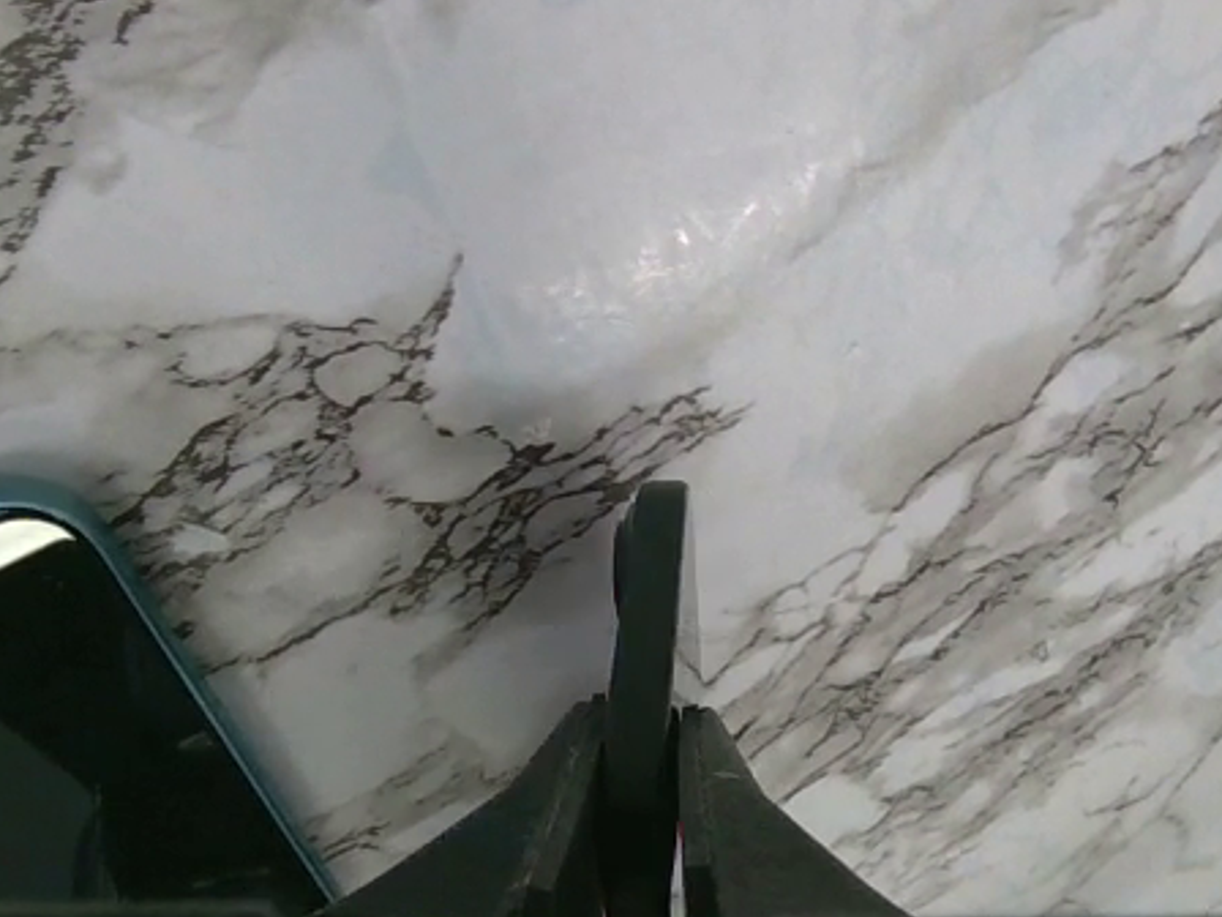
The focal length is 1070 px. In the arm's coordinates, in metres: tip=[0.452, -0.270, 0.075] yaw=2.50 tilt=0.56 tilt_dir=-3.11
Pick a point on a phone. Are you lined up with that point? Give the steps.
Phone: at (20, 738)
Spot straight below the gripper: (526, 566)
Offset right in the picture ~ -0.081 m
Offset up in the picture ~ -0.004 m
Picture right, in the arm's axes = (cos(yaw), sin(yaw)) = (cos(2.50), sin(2.50)) = (-0.801, 0.598)
Picture up, in the arm's axes = (-sin(yaw), cos(yaw)) = (-0.598, -0.801)
Move = offset right * picture right + offset up * picture up = -0.081 * (-0.801, 0.598) + (-0.004) * (-0.598, -0.801) = (0.067, -0.045) m
Goal = tip + move = (0.452, -0.270) + (0.067, -0.045) = (0.519, -0.315) m
Length of the move = sqrt(0.067**2 + (-0.045)**2) = 0.081 m
Lined up (within 0.02 m)? 0.081 >= 0.02, so no
